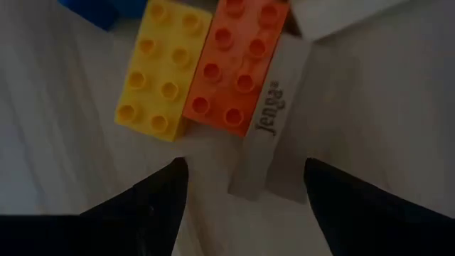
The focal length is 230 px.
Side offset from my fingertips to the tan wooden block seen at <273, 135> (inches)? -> 0.4 in right
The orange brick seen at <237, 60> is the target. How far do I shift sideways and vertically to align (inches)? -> 0.2 in left and 1.9 in up
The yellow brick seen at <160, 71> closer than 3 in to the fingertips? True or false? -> true
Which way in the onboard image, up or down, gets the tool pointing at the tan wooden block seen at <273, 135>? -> up
